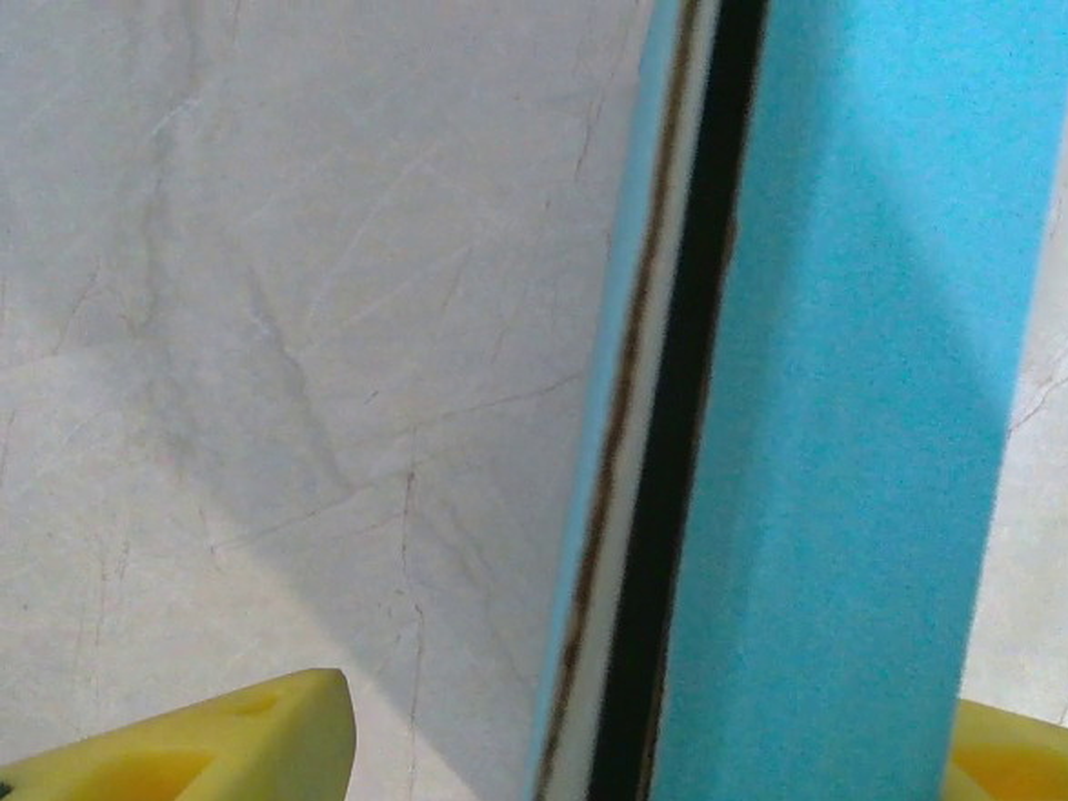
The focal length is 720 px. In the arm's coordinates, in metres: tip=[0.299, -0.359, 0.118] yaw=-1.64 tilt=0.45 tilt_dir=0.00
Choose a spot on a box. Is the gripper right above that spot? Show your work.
Box: pixel (874, 401)
Spot straight below the gripper: (586, 571)
Gap right in the picture ≈ 0.023 m
Gap up in the picture ≈ 0.038 m
Picture right, in the arm's axes = (cos(yaw), sin(yaw)) = (cos(-1.64), sin(-1.64)) = (-0.069, -0.998)
Picture up, in the arm's axes = (-sin(yaw), cos(yaw)) = (0.998, -0.069)
Move = gap right · picture right + gap up · picture up = 0.023 · (-0.069, -0.998) + 0.038 · (0.998, -0.069) = (0.036, -0.026) m
Goal = tip + move = (0.299, -0.359) + (0.036, -0.026) = (0.335, -0.385) m
Distance to move = √(0.036² + (-0.026)²) = 0.044 m
Lined up (within 0.02 m)? 0.044 ≥ 0.02, so no
